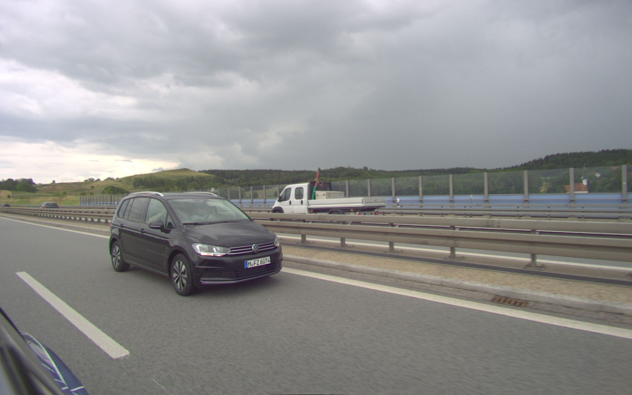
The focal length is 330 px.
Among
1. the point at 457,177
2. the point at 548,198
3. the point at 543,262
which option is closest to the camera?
the point at 543,262

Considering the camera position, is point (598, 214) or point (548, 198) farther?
point (548, 198)

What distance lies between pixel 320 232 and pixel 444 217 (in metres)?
2.98

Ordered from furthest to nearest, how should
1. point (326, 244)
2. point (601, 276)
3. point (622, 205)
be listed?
1. point (622, 205)
2. point (326, 244)
3. point (601, 276)

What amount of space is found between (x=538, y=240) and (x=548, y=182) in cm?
1523

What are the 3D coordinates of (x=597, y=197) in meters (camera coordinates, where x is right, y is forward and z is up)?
(14.14, 16.22, -0.05)

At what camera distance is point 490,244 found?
5.69 m

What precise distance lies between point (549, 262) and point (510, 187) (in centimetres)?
1498

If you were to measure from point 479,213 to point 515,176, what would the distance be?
288 cm

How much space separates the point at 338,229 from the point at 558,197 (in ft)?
50.7

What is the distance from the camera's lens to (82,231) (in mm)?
18345

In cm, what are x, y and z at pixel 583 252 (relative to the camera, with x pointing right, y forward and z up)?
(404, 488, -81)

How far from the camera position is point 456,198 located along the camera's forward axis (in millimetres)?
20561

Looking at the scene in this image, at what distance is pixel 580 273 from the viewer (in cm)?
512

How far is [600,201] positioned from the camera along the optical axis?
16.1 m

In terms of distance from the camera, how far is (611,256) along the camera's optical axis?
466 cm

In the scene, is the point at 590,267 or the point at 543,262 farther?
the point at 543,262

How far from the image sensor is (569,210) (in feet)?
51.8

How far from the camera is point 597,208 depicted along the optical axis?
16223mm

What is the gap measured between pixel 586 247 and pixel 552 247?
41 cm

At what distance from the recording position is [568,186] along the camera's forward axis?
16.9 meters

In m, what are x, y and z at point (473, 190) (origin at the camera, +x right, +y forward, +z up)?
(9.82, 19.86, 0.33)

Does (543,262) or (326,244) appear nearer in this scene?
(543,262)
